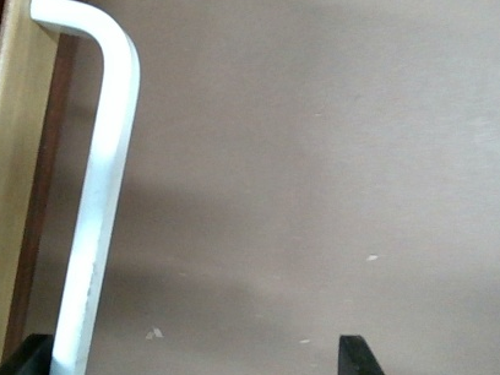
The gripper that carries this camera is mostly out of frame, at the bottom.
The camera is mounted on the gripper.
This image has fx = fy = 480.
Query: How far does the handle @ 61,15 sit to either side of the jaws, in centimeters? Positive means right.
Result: -3.7
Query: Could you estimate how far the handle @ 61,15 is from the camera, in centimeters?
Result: 13.5
